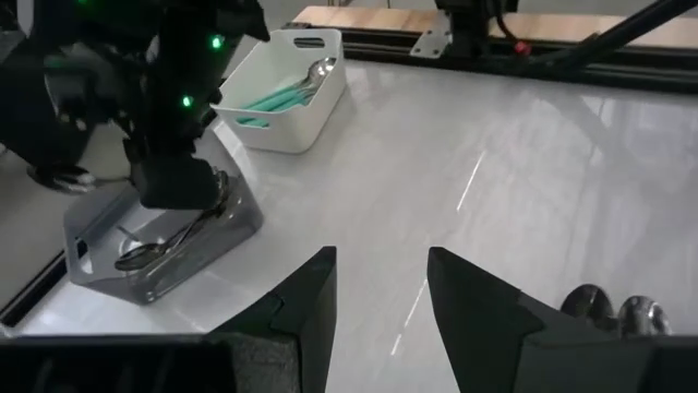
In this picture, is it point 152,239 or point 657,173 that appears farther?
point 152,239

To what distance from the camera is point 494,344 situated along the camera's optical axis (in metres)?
0.067

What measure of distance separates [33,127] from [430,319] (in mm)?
2467

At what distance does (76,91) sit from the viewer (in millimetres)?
239

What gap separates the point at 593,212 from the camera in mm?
355

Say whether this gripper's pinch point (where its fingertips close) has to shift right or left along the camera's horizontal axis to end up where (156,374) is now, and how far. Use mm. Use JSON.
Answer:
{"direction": "left", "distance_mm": 30}

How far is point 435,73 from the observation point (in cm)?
54.6

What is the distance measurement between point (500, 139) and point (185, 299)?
42.0 cm

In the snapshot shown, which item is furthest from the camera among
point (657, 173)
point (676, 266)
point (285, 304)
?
point (657, 173)

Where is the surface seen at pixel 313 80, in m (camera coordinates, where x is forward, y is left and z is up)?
(0.528, 0.058, 0.178)

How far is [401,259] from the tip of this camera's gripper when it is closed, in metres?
0.268

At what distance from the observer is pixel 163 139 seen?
0.297 m

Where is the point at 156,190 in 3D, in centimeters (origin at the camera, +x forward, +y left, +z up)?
(27.1, 15.1, 0.7)

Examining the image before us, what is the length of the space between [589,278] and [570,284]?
0.017 m

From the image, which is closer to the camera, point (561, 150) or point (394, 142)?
point (561, 150)

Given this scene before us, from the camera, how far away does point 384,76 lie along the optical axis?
569 mm

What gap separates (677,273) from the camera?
0.305 meters

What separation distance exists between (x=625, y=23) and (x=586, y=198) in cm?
21.7

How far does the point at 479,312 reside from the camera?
0.238ft

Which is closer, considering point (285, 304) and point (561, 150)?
point (285, 304)

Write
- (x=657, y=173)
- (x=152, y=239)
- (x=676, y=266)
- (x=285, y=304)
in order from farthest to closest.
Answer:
(x=152, y=239), (x=657, y=173), (x=676, y=266), (x=285, y=304)

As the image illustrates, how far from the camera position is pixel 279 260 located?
0.403 metres

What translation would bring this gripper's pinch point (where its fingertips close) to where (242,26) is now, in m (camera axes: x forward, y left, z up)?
(0.159, 0.094, 0.151)

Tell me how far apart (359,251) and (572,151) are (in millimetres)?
273

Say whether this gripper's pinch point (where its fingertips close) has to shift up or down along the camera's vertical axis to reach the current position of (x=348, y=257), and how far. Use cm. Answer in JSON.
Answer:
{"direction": "down", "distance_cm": 4.4}

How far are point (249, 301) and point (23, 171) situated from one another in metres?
2.648

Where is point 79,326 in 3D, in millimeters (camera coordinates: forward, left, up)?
(406, 317, -148)
